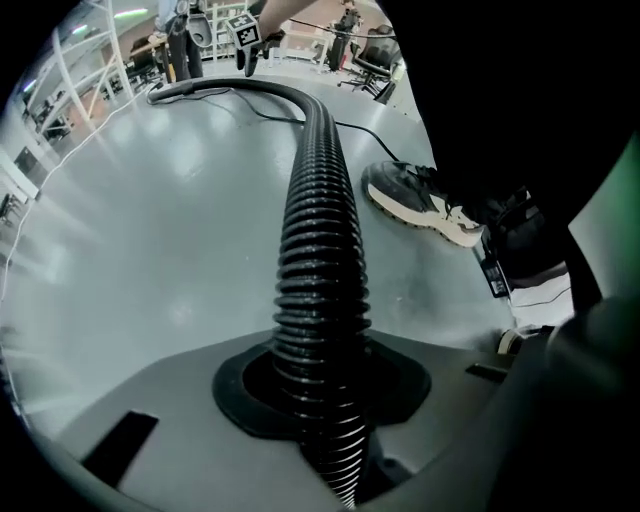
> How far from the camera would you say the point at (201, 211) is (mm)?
Roughly 173 millimetres from the viewpoint.
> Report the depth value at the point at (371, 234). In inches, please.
8.8 inches from the camera.
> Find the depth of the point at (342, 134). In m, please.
The point at (342, 134) sits about 0.311 metres away.
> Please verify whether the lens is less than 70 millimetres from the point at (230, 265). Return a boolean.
false
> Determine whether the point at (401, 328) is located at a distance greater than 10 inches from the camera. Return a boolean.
false
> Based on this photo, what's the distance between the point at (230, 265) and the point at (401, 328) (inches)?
Roughly 9.5 inches.
